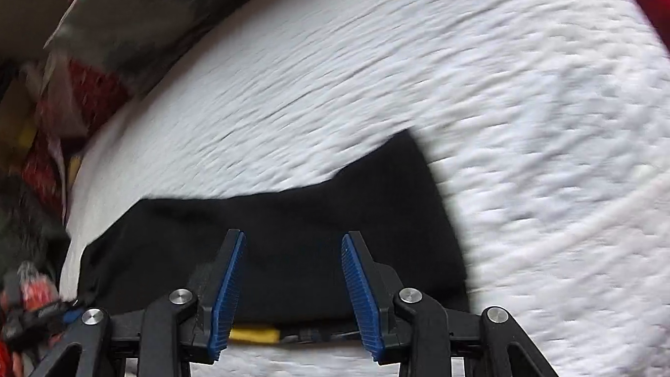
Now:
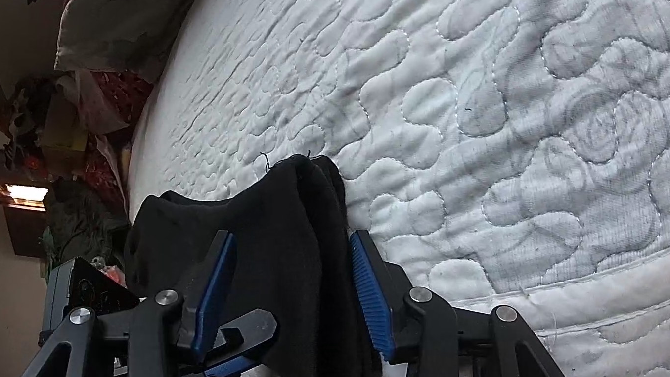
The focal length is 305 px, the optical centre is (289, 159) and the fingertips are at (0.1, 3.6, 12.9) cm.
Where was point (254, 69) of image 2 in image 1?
[331, 99]
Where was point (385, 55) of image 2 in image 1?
[471, 108]
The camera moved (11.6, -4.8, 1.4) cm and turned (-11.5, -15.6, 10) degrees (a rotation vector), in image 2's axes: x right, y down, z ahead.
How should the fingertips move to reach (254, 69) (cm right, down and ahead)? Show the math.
In image 1: (331, 99)
Lens distortion: small
With the camera's turn undone = (331, 99) rotated by (11.5, 15.6, -10) degrees = (408, 9)
Disparity in x = 408 − 254 = 154 px
Pixels from centre = 408 − 289 = 119 px
Depth = (focal length × move right − pixels from centre × move ahead) ÷ disparity = (305 × 11.6 − 119 × 1.4) ÷ 154 = (3538 − 166.6) ÷ 154 = 3371.4 ÷ 154 = 21.9 cm
Right of the camera ≈ -2.6 cm
Down from the camera ≈ -6.7 cm
From the fingertips = (right, down, depth) − fingertips = (-2.6, -6.7, 21.9) − (0.1, 3.6, 12.9) = (-2.7, -10.3, 9.0) cm
Would closing now pinch that exact spot? no
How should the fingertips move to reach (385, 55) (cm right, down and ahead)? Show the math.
In image 1: (471, 108)
Lens distortion: too large to triangulate
Depth by eye ≈ 11.3 cm
Right of the camera ≈ 3.8 cm
Down from the camera ≈ -4.2 cm
From the fingertips = (right, down, depth) − fingertips = (3.8, -4.2, 11.3) − (0.1, 3.6, 12.9) = (3.7, -7.8, -1.6) cm
Would closing now pinch that exact spot? no
